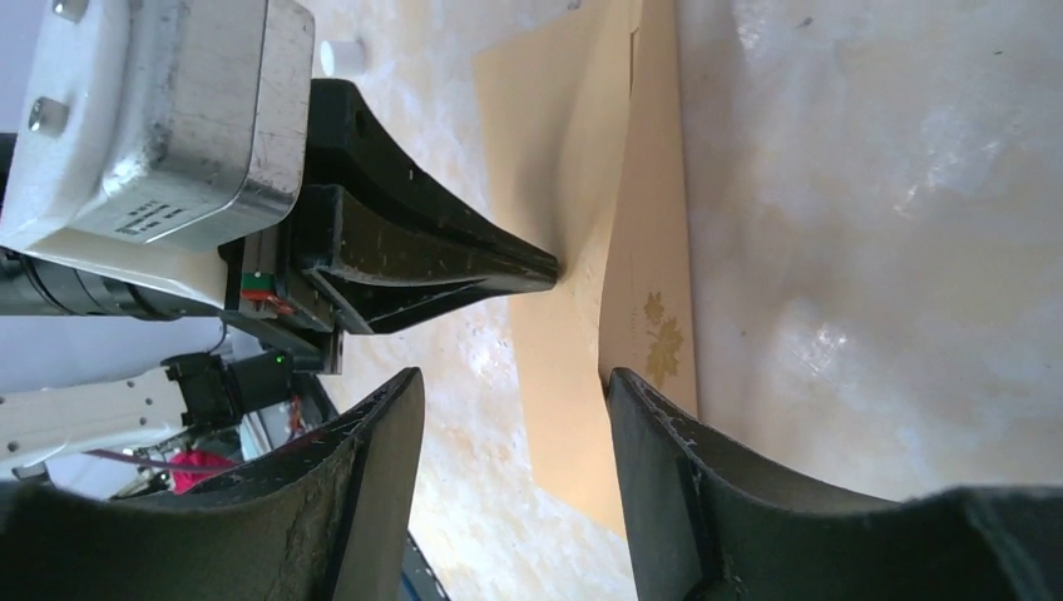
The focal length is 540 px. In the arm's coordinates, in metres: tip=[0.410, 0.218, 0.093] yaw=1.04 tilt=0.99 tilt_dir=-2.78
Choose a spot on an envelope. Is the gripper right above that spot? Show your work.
Envelope: pixel (577, 82)
Spot straight below the gripper: (605, 346)
Error right in the picture ≈ -0.051 m
Error up in the picture ≈ 0.083 m
Picture right, in the arm's axes = (cos(yaw), sin(yaw)) = (cos(1.04), sin(1.04)) = (0.506, 0.862)
Picture up, in the arm's axes = (-sin(yaw), cos(yaw)) = (-0.862, 0.506)
Move = error right · picture right + error up · picture up = -0.051 · (0.506, 0.862) + 0.083 · (-0.862, 0.506) = (-0.097, -0.002) m
New position = tip + move = (0.410, 0.218) + (-0.097, -0.002) = (0.313, 0.216) m
Length of the move = √((-0.097)² + (-0.002)²) = 0.097 m
Lined up (within 0.02 m)? 0.097 ≥ 0.02, so no
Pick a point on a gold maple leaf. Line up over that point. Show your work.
Gold maple leaf: pixel (662, 362)
Spot straight below the gripper: (605, 346)
Error right in the picture ≈ 0.007 m
Error up in the picture ≈ -0.008 m
Picture right, in the arm's axes = (cos(yaw), sin(yaw)) = (cos(1.04), sin(1.04)) = (0.506, 0.862)
Picture up, in the arm's axes = (-sin(yaw), cos(yaw)) = (-0.862, 0.506)
Move = error right · picture right + error up · picture up = 0.007 · (0.506, 0.862) + (-0.008) · (-0.862, 0.506) = (0.010, 0.002) m
New position = tip + move = (0.410, 0.218) + (0.010, 0.002) = (0.420, 0.220) m
Length of the move = √(0.010² + 0.002²) = 0.010 m
Lined up to begin with (within 0.02 m)? 0.010 < 0.02, so yes
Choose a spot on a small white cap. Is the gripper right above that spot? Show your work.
Small white cap: pixel (341, 53)
Spot straight below the gripper: (605, 346)
Error right in the picture ≈ -0.235 m
Error up in the picture ≈ 0.108 m
Picture right, in the arm's axes = (cos(yaw), sin(yaw)) = (cos(1.04), sin(1.04)) = (0.506, 0.862)
Picture up, in the arm's axes = (-sin(yaw), cos(yaw)) = (-0.862, 0.506)
Move = error right · picture right + error up · picture up = -0.235 · (0.506, 0.862) + 0.108 · (-0.862, 0.506) = (-0.212, -0.148) m
New position = tip + move = (0.410, 0.218) + (-0.212, -0.148) = (0.198, 0.070) m
Length of the move = √((-0.212)² + (-0.148)²) = 0.259 m
Lined up (within 0.02 m)? 0.259 ≥ 0.02, so no
